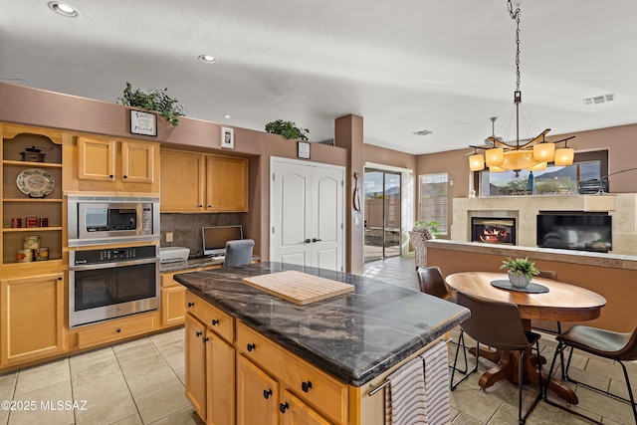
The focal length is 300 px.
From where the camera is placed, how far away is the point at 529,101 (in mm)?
4238

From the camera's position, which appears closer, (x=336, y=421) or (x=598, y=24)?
(x=336, y=421)

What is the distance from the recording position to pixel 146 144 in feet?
10.2

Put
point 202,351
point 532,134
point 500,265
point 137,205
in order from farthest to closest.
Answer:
1. point 532,134
2. point 500,265
3. point 137,205
4. point 202,351

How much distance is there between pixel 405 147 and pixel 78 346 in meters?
7.13

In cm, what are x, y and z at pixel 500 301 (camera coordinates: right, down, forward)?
(124, 60, 205)

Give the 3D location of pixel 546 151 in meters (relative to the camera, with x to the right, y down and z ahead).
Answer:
(2.26, -0.60, 2.98)

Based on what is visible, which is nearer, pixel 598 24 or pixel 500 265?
pixel 598 24

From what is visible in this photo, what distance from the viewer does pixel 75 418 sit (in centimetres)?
202

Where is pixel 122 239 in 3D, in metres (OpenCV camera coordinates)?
(-1.93, 0.26, 2.97)

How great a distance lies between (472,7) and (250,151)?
2.69 meters

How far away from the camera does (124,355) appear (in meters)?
2.84

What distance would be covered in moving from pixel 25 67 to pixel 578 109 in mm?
7165

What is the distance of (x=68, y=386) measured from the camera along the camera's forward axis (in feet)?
7.75

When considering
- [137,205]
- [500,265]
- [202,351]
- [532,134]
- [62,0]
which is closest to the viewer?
[202,351]

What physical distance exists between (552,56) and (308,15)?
246cm

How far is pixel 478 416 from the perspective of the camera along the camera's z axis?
2008 mm

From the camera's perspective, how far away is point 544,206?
614 cm

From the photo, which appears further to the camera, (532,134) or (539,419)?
(532,134)

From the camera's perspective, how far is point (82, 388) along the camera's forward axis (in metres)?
2.33

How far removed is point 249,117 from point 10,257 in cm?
346

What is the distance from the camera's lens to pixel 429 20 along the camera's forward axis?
2.40 meters

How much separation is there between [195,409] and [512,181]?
761cm
